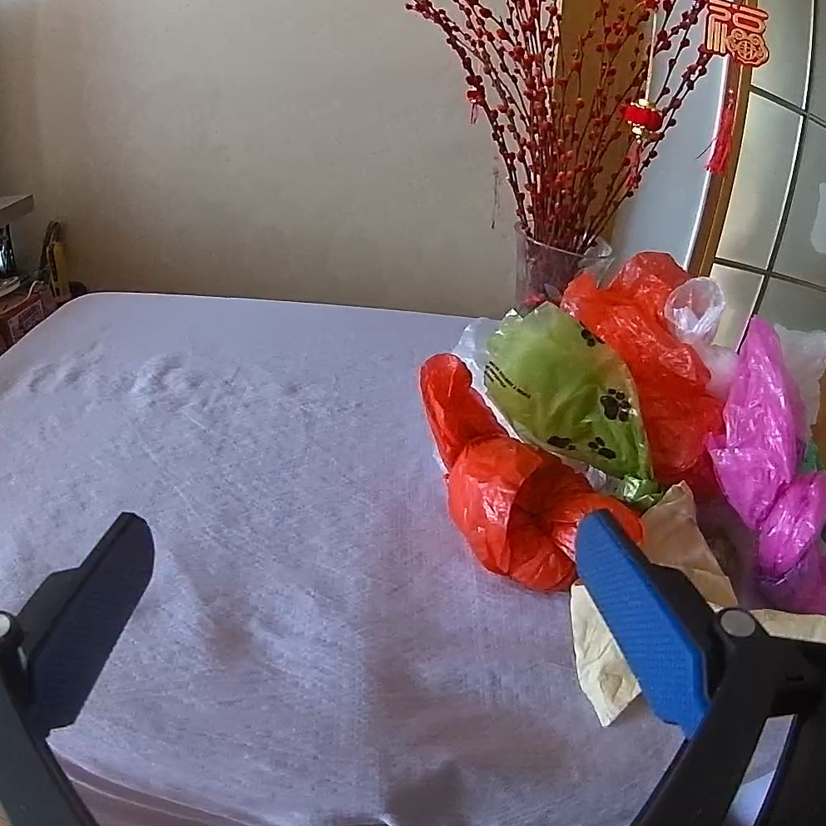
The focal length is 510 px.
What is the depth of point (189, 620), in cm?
19.1
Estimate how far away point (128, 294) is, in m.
0.469
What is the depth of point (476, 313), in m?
1.008
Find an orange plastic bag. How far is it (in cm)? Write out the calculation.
Position in the image: (520, 503)
Edges: (461, 532), (536, 447)
Size in the image = √((536 − 461)² + (532 − 447)²) = 113 px
Real size ≈ 5.0 cm
Distance = focal length × real size ÷ size in the image = 510 × 5.0 ÷ 113 = 22.6 cm
